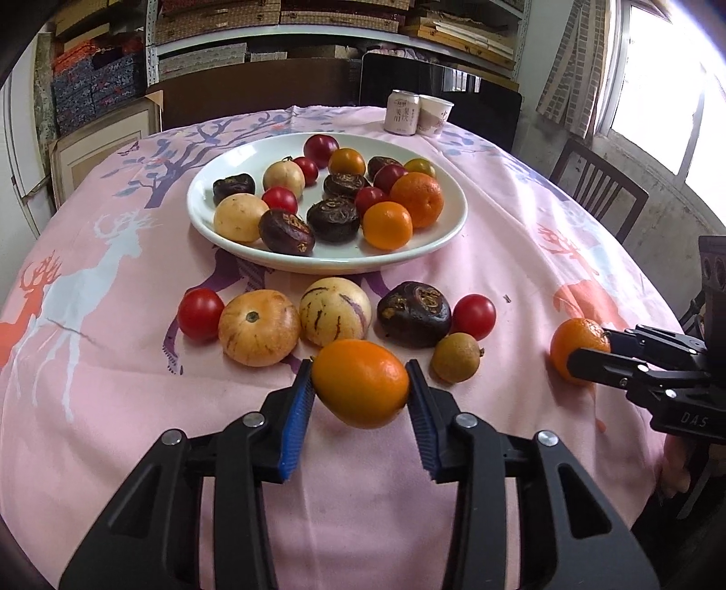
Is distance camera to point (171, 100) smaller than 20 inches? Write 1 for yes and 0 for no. 0
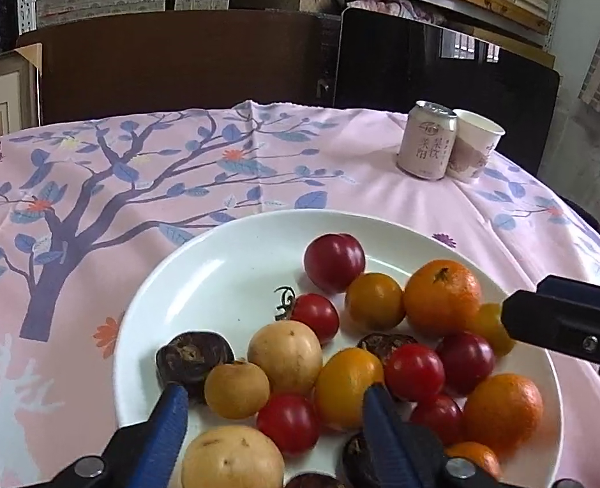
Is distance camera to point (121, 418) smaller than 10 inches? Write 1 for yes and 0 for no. 1
